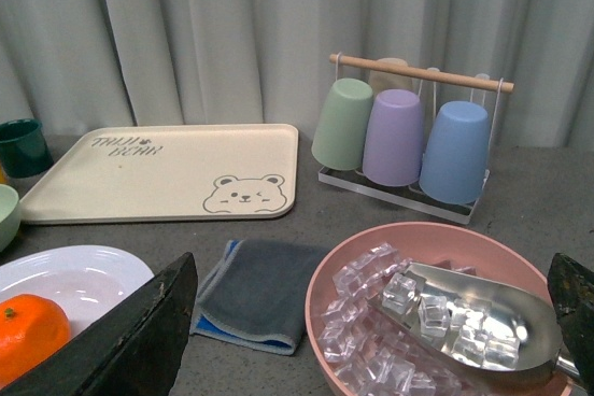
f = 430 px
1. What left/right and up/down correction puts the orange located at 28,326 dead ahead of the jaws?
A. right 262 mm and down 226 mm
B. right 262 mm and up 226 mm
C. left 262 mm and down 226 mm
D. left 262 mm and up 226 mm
C
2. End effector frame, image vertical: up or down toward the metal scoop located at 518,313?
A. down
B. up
A
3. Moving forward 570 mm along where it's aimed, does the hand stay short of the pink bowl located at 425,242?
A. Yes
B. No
B
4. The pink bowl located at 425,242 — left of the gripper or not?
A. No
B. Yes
A
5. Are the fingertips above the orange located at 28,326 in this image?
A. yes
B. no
A
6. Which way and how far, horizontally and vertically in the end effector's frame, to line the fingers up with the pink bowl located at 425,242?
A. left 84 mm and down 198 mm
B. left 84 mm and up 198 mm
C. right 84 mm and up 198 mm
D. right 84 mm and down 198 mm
D
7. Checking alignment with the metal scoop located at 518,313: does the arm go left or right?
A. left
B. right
B
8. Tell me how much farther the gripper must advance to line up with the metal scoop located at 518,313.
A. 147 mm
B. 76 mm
A
